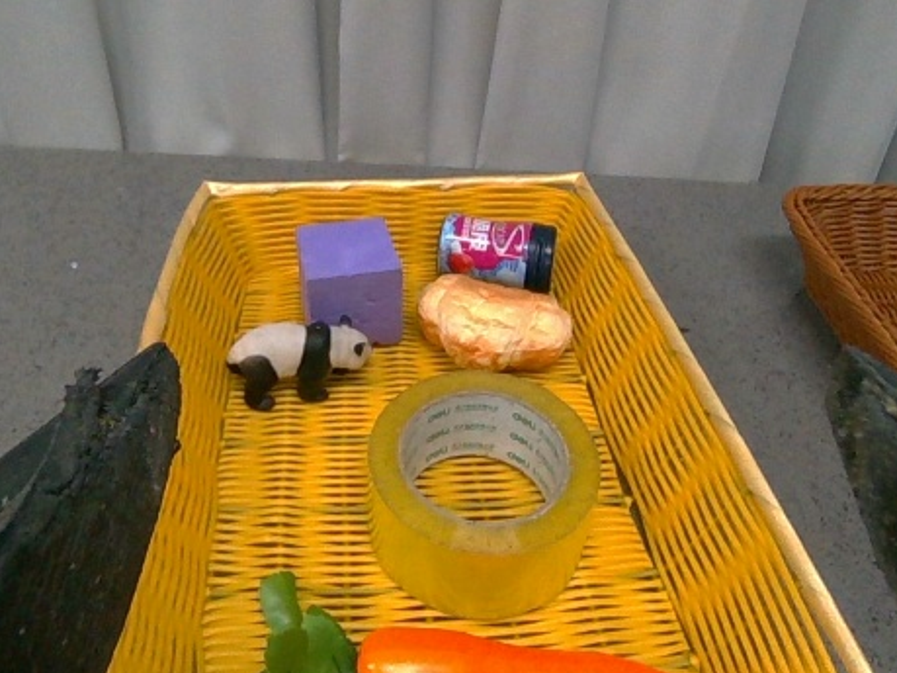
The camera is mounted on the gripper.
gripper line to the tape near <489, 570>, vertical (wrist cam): Down by 22 centimetres.
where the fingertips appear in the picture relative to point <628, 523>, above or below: Above.
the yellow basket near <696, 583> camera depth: 35 centimetres.
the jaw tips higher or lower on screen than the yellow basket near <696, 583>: Higher.
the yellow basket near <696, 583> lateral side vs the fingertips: Right.
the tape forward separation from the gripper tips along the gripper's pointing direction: 13 centimetres.
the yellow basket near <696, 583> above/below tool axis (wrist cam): Down by 25 centimetres.
